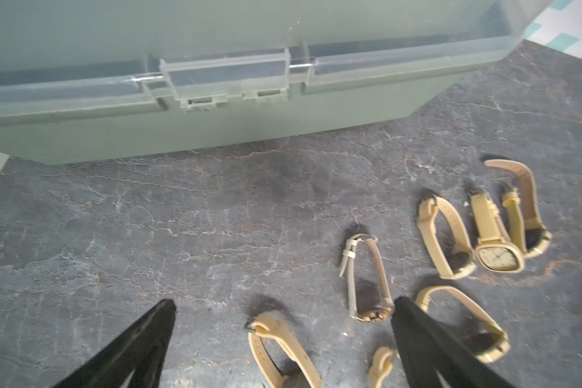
would 0.079 m of forward travel leave the gripper short of the square cream dial at (498,260)
Return a boolean. True
Tell me which way, left or right, the TCP should go for the square cream dial at (498,260). It's right for the square cream dial at (498,260).
